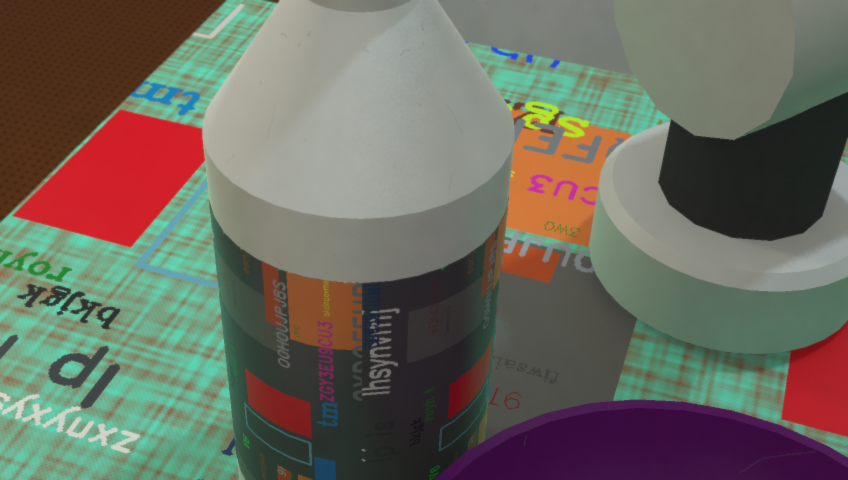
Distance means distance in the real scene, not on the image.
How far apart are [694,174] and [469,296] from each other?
0.132m

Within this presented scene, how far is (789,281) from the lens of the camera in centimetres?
35.5

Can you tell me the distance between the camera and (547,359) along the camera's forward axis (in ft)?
1.221

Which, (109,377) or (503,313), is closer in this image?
(109,377)

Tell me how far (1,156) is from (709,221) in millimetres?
1375

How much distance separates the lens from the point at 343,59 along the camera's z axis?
22.8 cm

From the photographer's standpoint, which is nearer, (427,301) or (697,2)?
(427,301)

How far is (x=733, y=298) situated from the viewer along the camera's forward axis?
14.09 inches

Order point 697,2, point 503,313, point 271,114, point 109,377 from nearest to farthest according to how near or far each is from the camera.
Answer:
1. point 271,114
2. point 697,2
3. point 109,377
4. point 503,313

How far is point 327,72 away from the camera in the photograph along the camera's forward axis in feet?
0.751

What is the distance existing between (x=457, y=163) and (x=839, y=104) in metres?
0.155

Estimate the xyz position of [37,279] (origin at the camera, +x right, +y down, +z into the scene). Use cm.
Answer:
(-13.1, 1.3, 39.3)

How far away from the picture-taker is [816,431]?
0.352 meters

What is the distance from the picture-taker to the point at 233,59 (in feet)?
1.665

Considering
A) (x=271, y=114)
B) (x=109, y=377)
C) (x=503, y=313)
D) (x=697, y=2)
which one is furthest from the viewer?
(x=503, y=313)

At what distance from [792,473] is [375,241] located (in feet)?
0.440

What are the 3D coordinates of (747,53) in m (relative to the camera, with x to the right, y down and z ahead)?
(0.087, -0.050, 0.312)

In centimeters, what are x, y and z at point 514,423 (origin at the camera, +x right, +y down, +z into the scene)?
(2.7, 5.6, 35.1)

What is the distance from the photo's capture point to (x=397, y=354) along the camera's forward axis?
259 mm

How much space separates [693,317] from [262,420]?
15.2cm

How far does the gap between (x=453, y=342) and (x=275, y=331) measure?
0.041 metres

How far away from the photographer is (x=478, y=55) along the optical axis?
517mm

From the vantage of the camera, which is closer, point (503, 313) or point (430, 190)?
point (430, 190)
